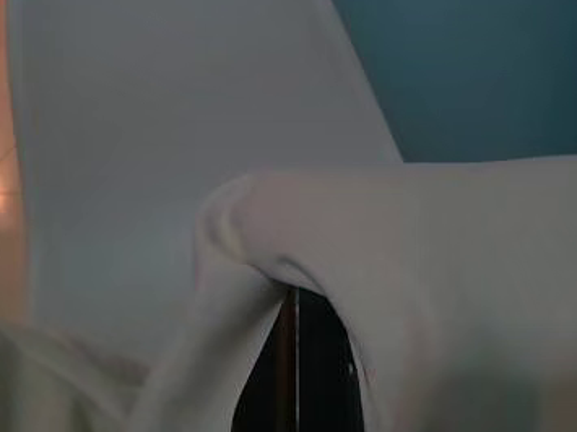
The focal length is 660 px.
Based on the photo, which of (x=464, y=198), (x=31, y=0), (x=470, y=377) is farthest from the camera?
(x=31, y=0)

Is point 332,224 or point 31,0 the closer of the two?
point 332,224

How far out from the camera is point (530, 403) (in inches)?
3.11

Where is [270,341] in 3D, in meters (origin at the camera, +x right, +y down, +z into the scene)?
(-0.002, 0.016, 0.087)

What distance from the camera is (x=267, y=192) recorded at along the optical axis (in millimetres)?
110

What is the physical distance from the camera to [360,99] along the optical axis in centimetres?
63.8

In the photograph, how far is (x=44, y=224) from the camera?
674 mm

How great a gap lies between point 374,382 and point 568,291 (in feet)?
0.102

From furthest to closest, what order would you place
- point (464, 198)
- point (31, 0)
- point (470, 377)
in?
1. point (31, 0)
2. point (464, 198)
3. point (470, 377)

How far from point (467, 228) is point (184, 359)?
1.94 inches

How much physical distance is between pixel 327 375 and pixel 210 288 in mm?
35

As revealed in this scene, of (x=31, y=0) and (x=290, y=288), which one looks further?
(x=31, y=0)

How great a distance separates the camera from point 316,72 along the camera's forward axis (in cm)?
62.5

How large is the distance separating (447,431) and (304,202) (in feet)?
0.141

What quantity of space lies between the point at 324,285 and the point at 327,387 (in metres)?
0.016

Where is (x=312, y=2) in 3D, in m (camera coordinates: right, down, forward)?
(0.022, -0.198, 0.603)

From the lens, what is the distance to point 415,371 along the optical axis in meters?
0.077

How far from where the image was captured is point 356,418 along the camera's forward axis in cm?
7.4

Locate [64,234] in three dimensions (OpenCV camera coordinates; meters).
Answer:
(-0.228, 0.018, 0.678)

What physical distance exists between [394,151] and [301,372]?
0.608 m

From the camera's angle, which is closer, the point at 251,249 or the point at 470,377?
the point at 470,377

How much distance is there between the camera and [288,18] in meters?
0.608

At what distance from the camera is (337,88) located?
2.070ft
